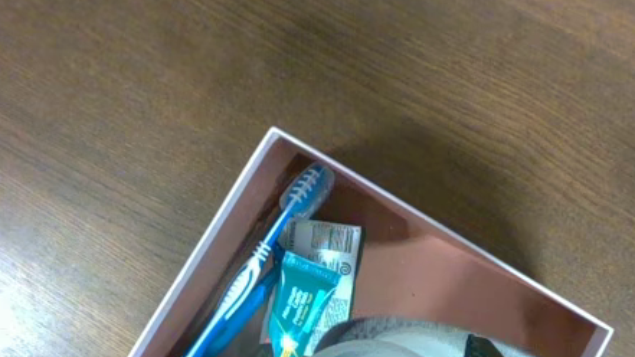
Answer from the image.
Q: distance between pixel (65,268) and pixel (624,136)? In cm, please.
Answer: 40.2 cm.
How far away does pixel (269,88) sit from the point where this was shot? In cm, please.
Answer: 34.1 cm.
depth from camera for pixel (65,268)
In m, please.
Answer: 0.346 m.
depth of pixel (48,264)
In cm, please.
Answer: 34.8 cm.
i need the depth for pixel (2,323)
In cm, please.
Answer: 34.8 cm.
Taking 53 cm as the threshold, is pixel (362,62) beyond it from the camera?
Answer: No.
